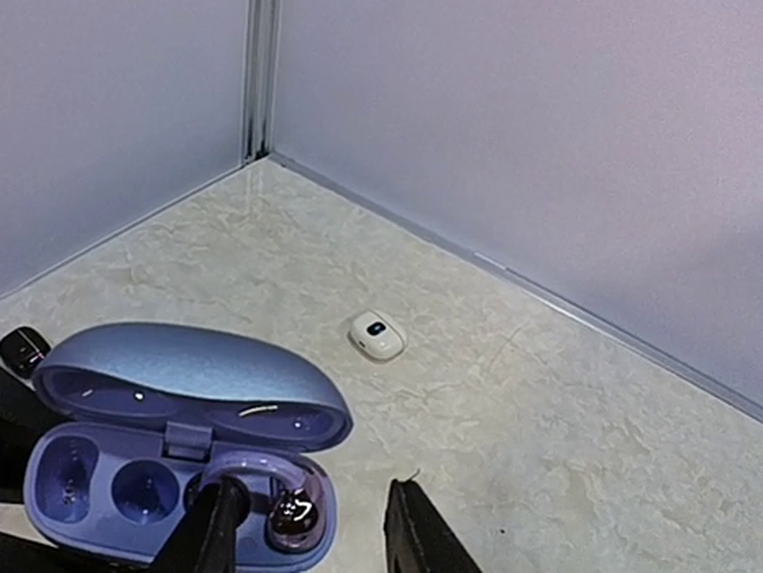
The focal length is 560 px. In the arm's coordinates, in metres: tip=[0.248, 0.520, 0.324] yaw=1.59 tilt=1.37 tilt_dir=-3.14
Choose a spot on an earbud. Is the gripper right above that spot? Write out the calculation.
Earbud: at (294, 529)
Going straight down, the gripper lands at: (306, 522)
Error right in the picture: about -0.002 m
Error up in the picture: about -0.001 m
Picture right, in the arm's axes = (cos(yaw), sin(yaw)) = (cos(1.59), sin(1.59)) = (-0.019, 1.000)
Picture up, in the arm's axes = (-sin(yaw), cos(yaw)) = (-1.000, -0.019)
Move = error right * picture right + error up * picture up = -0.002 * (-0.019, 1.000) + (-0.001) * (-1.000, -0.019) = (0.001, -0.002) m
New position = tip + move = (0.248, 0.520) + (0.001, -0.002) = (0.249, 0.518) m
Distance to move = sqrt(0.001^2 + (-0.002)^2) = 0.002 m
Lined up (within 0.02 m)? 0.002 < 0.02, so yes
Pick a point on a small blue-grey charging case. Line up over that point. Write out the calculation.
Small blue-grey charging case: at (159, 398)
Going straight down, the gripper lands at: (306, 522)
Error right in the picture: about -0.029 m
Error up in the picture: about 0.017 m
Picture right, in the arm's axes = (cos(yaw), sin(yaw)) = (cos(1.59), sin(1.59)) = (-0.019, 1.000)
Picture up, in the arm's axes = (-sin(yaw), cos(yaw)) = (-1.000, -0.019)
Move = error right * picture right + error up * picture up = -0.029 * (-0.019, 1.000) + 0.017 * (-1.000, -0.019) = (-0.016, -0.029) m
New position = tip + move = (0.248, 0.520) + (-0.016, -0.029) = (0.232, 0.491) m
Distance to move = sqrt((-0.016)^2 + (-0.029)^2) = 0.033 m
Lined up already (within 0.02 m)? 0.033 >= 0.02, so no
